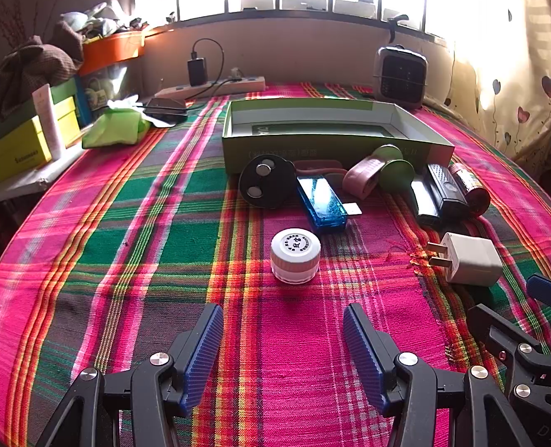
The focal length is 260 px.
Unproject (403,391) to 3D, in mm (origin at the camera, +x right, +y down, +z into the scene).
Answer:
(38, 50, 57)

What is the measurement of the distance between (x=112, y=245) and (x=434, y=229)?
0.241 meters

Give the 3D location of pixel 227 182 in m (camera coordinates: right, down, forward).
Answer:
(-0.041, -0.035, 0.215)

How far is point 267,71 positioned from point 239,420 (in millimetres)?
727

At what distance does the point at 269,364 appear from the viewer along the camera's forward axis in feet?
0.332

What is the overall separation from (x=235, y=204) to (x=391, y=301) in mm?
128

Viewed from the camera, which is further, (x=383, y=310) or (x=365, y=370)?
(x=383, y=310)

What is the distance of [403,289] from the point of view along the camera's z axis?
0.423ft

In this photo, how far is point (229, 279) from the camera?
13.9cm

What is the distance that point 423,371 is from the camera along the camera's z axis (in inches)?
2.36

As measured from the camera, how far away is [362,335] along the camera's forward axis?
8.5 centimetres

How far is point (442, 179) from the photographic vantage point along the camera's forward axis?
185mm

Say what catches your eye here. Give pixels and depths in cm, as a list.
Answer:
- plaid cloth (118, 251): 15.7 cm
- small white jar (295, 255): 12.8 cm
- open green box (324, 144): 20.9 cm

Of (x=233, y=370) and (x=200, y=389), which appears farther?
(x=233, y=370)

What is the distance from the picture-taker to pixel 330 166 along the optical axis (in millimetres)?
209

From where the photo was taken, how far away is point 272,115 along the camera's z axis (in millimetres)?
324

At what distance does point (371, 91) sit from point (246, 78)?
0.319 meters

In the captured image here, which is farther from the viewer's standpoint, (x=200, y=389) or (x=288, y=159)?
(x=288, y=159)
